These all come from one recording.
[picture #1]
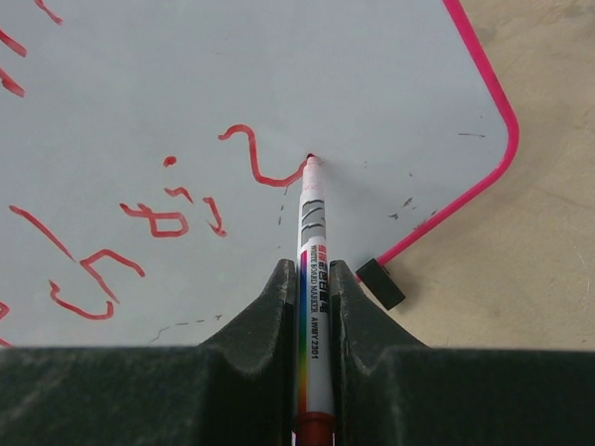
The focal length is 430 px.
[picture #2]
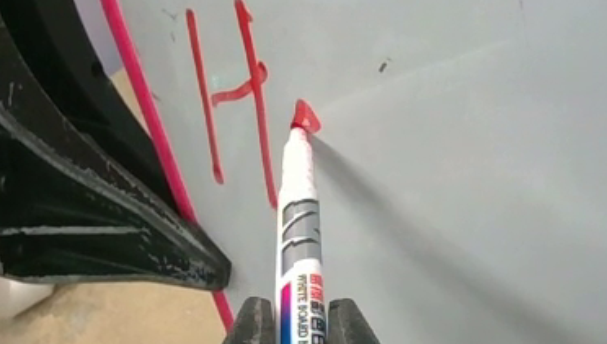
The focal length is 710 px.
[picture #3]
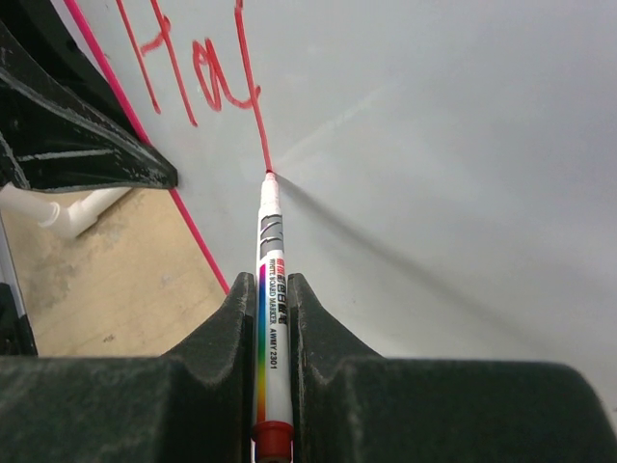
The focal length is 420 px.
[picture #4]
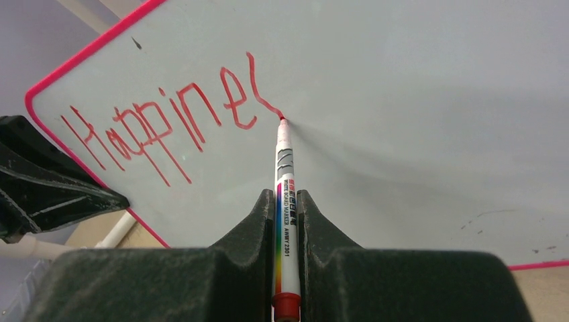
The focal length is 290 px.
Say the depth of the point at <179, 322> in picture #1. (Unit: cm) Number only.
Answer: 23.3
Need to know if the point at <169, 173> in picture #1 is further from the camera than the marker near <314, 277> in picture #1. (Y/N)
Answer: Y
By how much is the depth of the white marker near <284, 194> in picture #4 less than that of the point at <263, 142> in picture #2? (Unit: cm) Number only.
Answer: 8.4
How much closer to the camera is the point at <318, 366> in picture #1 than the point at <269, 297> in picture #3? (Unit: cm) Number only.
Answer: 2.7
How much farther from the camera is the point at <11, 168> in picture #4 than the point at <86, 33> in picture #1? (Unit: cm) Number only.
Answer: 8.7
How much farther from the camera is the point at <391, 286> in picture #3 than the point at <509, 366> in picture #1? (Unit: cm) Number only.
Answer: 19.2
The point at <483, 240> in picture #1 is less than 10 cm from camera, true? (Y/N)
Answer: N
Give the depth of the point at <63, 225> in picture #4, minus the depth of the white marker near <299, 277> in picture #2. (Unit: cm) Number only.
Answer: 14.1
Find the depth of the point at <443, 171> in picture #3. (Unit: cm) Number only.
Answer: 16.4
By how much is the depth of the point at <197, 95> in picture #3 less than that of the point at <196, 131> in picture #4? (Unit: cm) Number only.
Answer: 4.1
